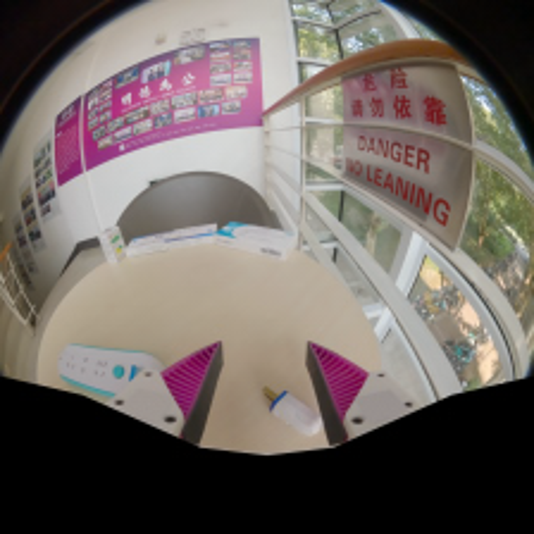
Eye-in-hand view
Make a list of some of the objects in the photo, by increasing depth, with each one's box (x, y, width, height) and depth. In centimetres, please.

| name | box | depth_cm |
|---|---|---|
| white glue bottle | [262, 386, 60, 50] | 15.5 |
| small white box | [98, 226, 28, 36] | 36.3 |
| small white box | [217, 222, 79, 38] | 39.3 |
| long white box | [126, 224, 91, 33] | 40.6 |
| gray chair | [117, 172, 164, 71] | 95.6 |

